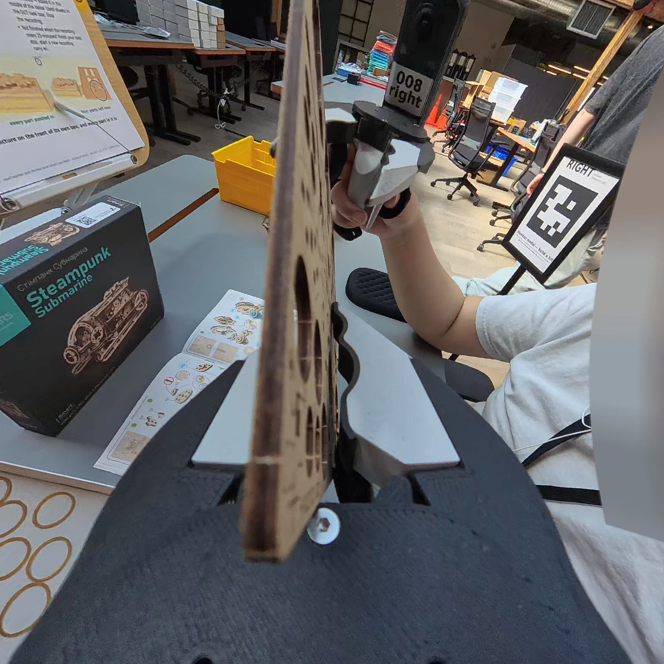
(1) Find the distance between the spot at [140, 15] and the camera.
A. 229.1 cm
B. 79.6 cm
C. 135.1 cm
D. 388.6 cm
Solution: A
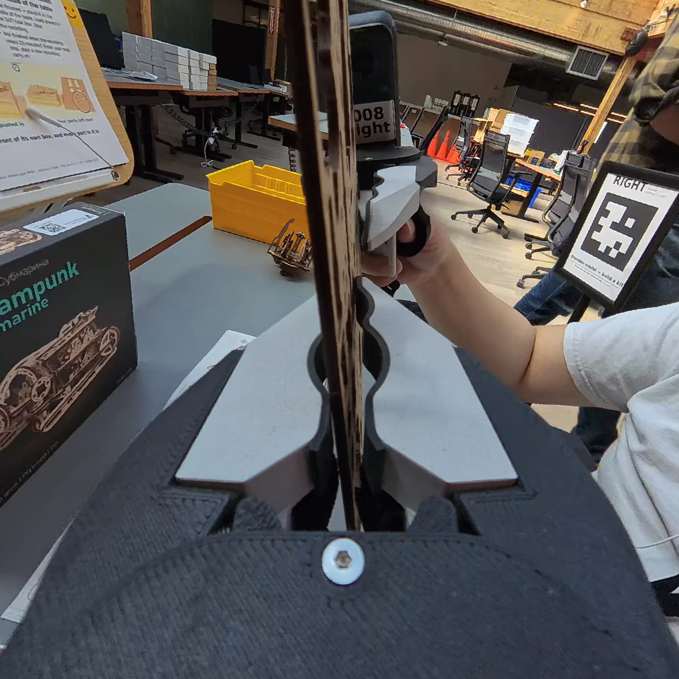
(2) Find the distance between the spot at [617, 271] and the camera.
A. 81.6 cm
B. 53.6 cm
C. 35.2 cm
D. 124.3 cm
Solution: A
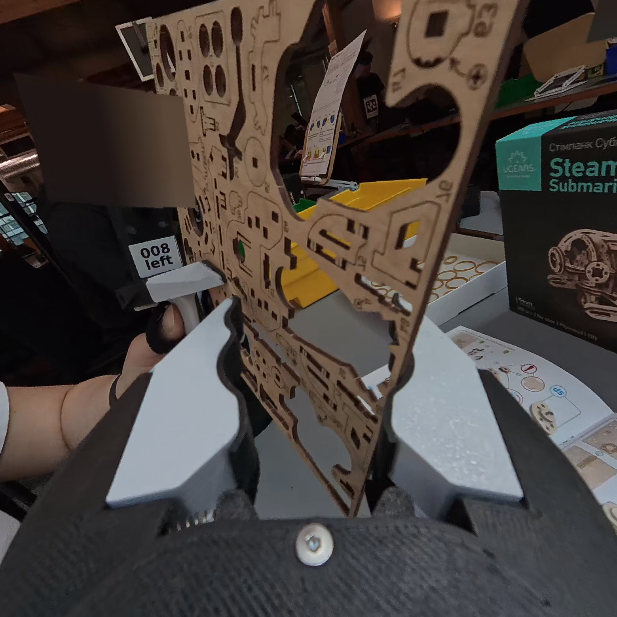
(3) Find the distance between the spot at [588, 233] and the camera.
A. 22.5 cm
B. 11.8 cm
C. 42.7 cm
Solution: A
